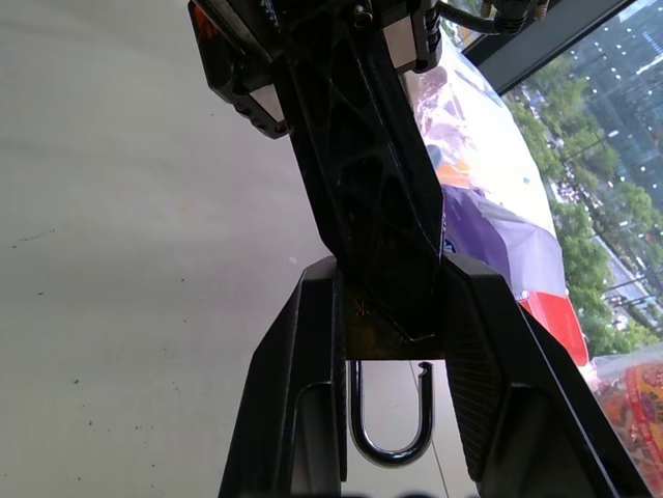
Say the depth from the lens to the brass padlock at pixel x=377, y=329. Somewhere near 89 millimeters.
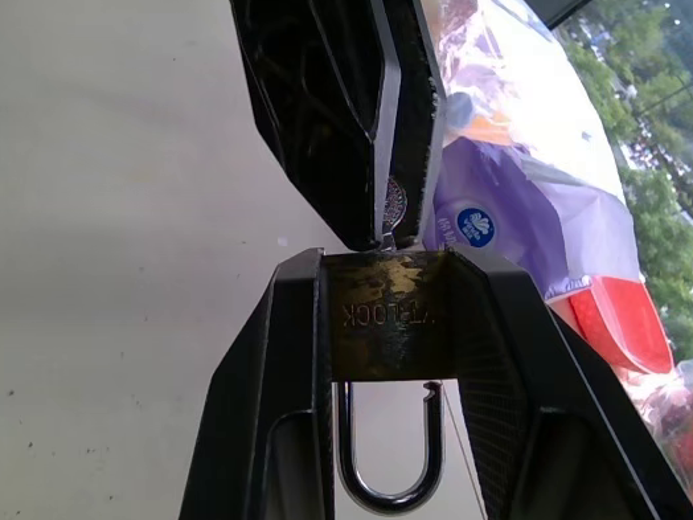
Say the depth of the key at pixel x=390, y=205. Somewhere near 107 millimeters.
